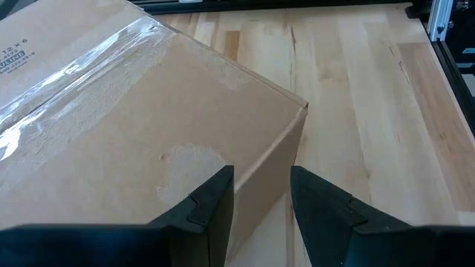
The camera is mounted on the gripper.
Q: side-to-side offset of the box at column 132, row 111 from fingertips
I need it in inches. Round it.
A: 3 inches left or so.
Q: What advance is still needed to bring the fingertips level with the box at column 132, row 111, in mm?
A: Approximately 65 millimetres.
